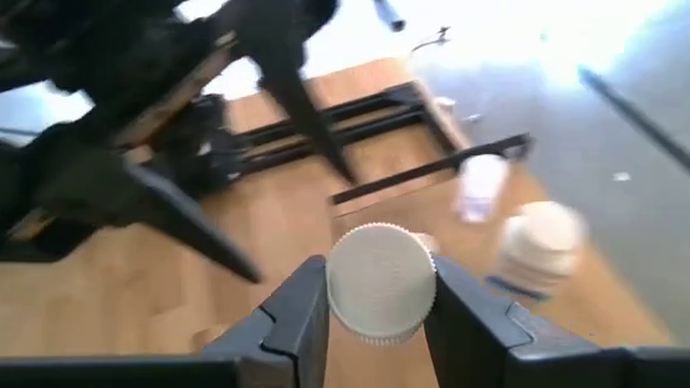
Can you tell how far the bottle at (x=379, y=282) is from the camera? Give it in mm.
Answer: 93mm or so.
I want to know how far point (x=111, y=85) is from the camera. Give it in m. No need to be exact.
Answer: Somewhere near 0.15m.
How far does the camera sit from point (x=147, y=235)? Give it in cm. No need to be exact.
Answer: Point (x=147, y=235) sits about 55cm away.
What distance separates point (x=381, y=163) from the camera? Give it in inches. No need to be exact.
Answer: Roughly 24in.
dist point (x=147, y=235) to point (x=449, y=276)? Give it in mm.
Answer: Approximately 554mm.
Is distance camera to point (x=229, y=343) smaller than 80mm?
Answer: yes
